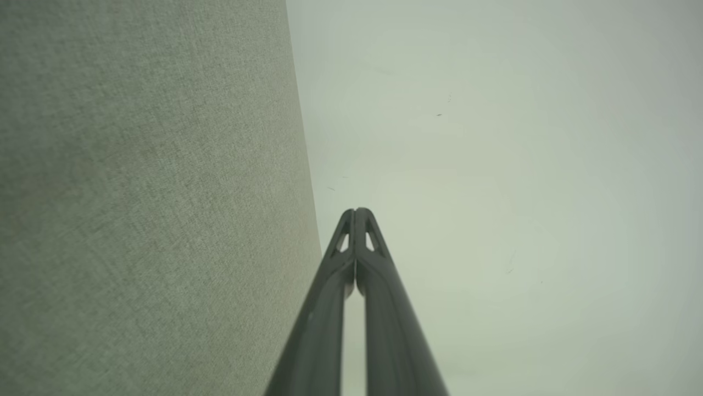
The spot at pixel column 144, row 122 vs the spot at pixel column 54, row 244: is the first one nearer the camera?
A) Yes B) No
B)
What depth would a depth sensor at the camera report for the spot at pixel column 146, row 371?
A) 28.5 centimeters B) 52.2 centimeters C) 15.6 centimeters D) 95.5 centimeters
C)
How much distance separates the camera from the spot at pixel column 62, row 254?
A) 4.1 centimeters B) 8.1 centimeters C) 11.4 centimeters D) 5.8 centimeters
C)
